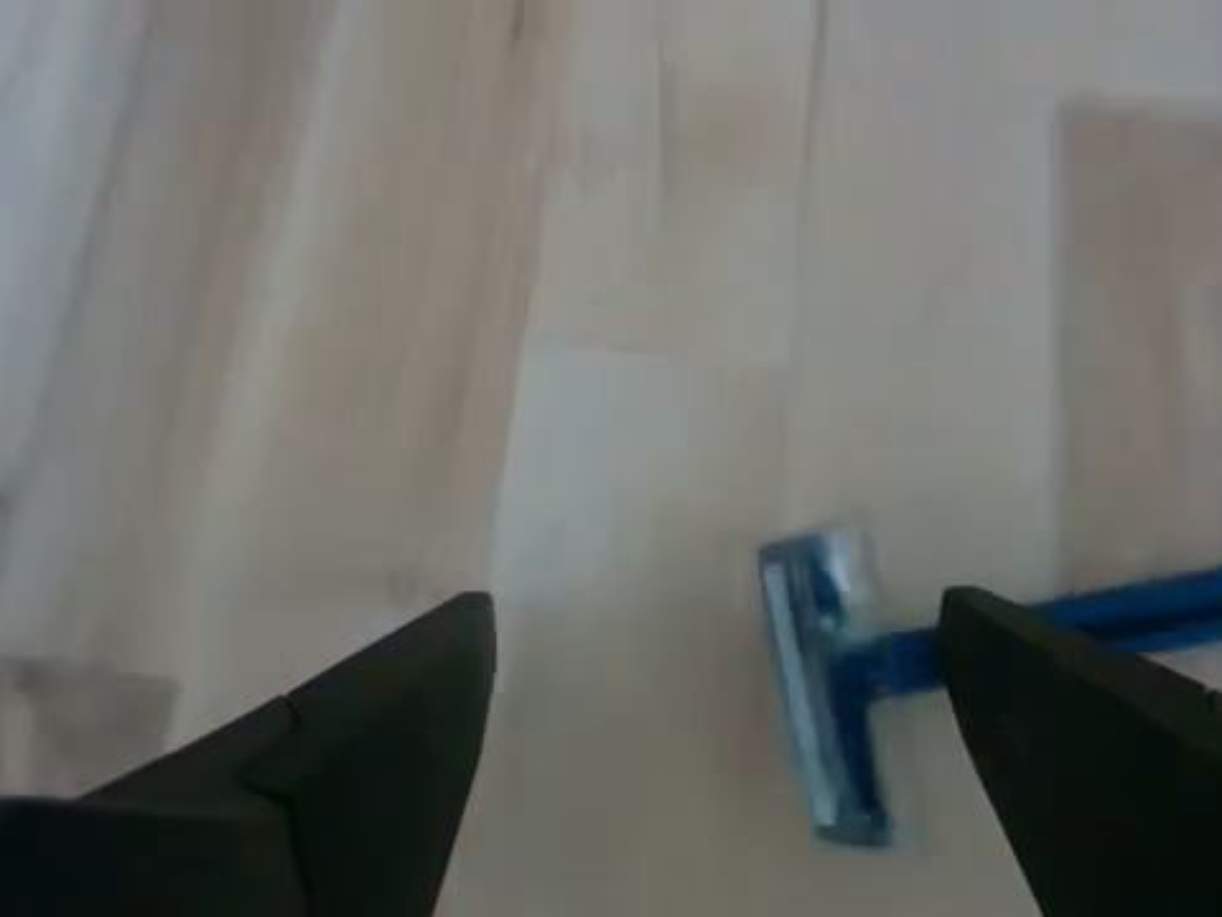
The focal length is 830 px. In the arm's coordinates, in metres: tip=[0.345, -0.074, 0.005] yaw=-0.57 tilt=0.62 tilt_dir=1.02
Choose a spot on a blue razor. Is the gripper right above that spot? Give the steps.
Blue razor: at (823, 686)
Where the gripper would land: (720, 621)
Offset right in the image ≈ 0.015 m
Offset up in the image ≈ -0.010 m
Image right, in the arm's axes = (cos(yaw), sin(yaw)) = (cos(-0.57), sin(-0.57)) = (0.842, -0.540)
Image up, in the arm's axes = (-sin(yaw), cos(yaw)) = (0.540, 0.842)
Move = offset right * image right + offset up * image up = 0.015 * (0.842, -0.540) + (-0.010) * (0.540, 0.842) = (0.007, -0.017) m
Target = tip + move = (0.345, -0.074) + (0.007, -0.017) = (0.352, -0.091) m
Distance to move = sqrt(0.007^2 + (-0.017)^2) = 0.018 m
Lined up (within 0.02 m)? 0.018 < 0.02, so yes
